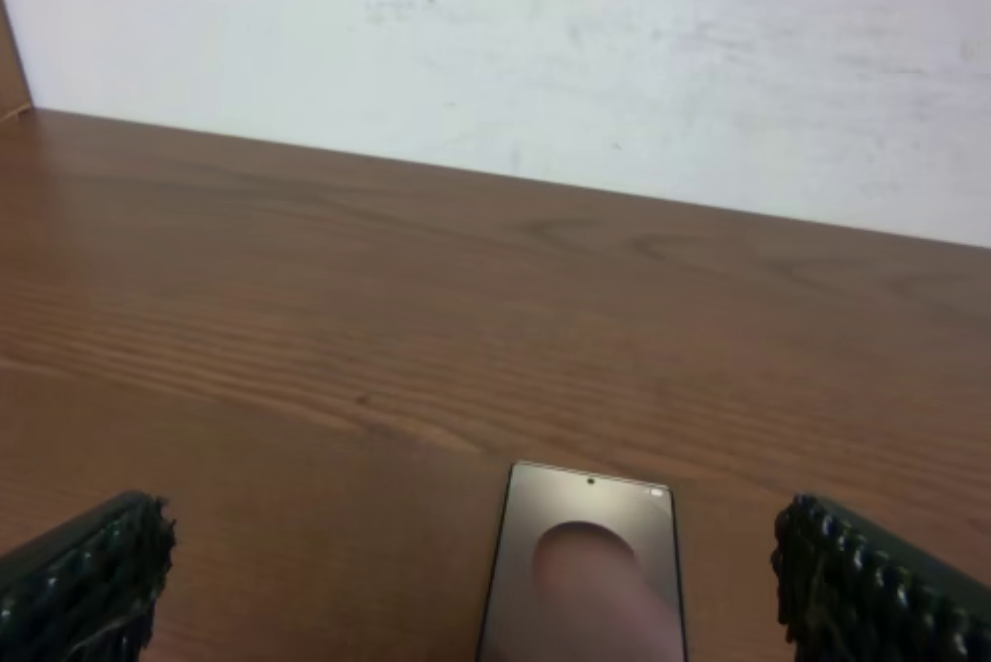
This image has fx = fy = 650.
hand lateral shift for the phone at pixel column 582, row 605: Right by 4 centimeters
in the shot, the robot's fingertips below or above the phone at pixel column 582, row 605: Above
